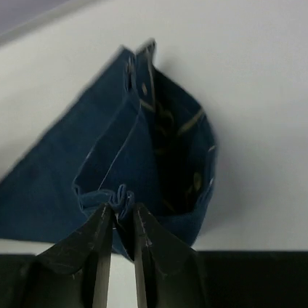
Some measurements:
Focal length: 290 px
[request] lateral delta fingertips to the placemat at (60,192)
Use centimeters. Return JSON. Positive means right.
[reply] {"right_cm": -8.6}
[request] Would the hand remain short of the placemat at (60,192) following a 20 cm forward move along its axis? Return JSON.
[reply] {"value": false}
